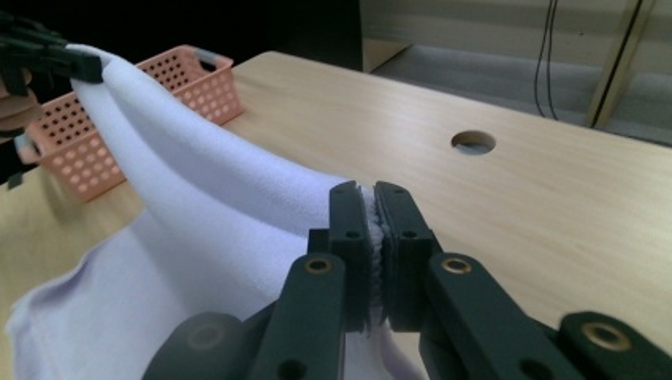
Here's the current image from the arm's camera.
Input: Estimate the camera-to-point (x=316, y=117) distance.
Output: roughly 0.511m
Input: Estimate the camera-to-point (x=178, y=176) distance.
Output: roughly 0.190m
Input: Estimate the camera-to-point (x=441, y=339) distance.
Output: roughly 0.068m
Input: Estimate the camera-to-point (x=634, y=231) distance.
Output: roughly 0.279m
